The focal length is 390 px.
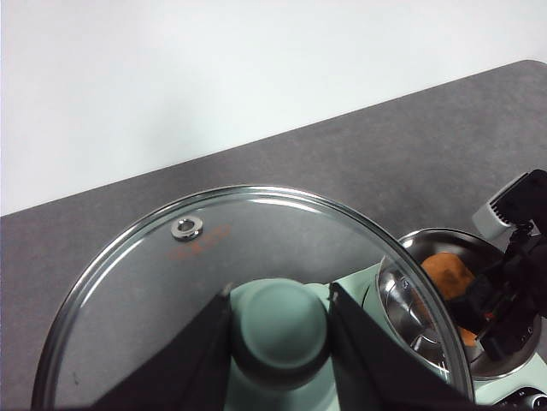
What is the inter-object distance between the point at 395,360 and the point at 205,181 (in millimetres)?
589

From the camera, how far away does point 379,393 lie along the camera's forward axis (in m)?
0.072

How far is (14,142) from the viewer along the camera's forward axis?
20.23 inches

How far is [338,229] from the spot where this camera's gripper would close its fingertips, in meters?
0.064

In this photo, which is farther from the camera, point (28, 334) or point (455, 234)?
point (28, 334)

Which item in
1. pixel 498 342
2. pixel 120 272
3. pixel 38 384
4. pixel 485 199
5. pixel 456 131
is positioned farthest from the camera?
pixel 456 131

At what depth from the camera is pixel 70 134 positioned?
1.777ft

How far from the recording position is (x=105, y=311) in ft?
0.493

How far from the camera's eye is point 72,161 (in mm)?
574

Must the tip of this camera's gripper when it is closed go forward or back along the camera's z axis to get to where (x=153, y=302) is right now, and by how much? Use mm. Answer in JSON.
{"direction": "forward", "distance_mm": 34}

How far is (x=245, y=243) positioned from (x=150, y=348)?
0.185 ft

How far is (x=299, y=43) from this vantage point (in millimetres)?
593

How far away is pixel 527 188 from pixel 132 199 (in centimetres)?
52.7

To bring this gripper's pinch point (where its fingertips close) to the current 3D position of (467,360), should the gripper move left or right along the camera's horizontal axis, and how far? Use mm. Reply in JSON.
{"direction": "right", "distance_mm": 72}

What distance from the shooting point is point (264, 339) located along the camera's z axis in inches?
4.12

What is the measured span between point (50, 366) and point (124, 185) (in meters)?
0.534

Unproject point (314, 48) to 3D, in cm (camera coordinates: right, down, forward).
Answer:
(5.5, -24.7, 61.2)

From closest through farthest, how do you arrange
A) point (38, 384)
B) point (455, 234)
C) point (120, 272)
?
1. point (38, 384)
2. point (120, 272)
3. point (455, 234)

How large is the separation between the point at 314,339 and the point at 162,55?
1.641 ft

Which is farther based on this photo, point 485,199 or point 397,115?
point 397,115

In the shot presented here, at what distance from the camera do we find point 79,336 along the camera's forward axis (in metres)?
0.143

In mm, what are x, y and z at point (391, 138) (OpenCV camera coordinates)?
(205, -125, 718)

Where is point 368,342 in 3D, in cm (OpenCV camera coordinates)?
(2.0, 3.0, 8.6)

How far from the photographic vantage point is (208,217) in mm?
172

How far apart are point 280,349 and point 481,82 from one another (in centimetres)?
89.3

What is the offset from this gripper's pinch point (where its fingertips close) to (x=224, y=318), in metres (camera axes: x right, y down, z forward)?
(-0.016, 0.000, -0.020)
